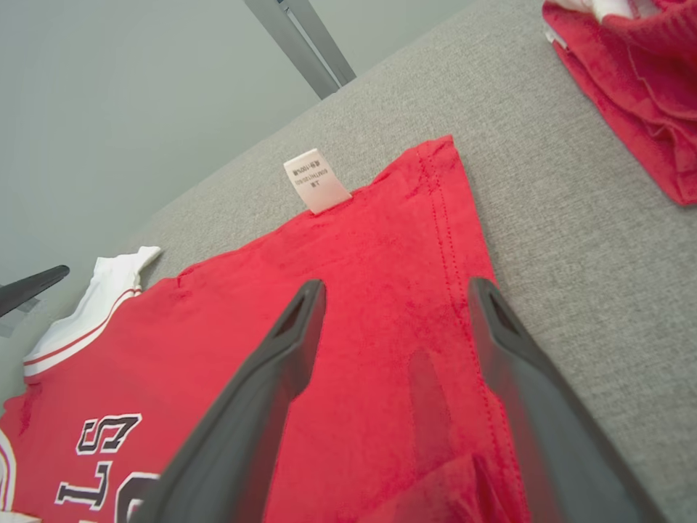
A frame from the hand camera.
The garment at (395, 455) is fixed. To meet it, should the white care label go farther from the camera or closer to the camera? Reply with one of those two words.
=> Closer.
Tell me if the white care label is up or down from the garment at (395, 455) in this photo.
=> Up.
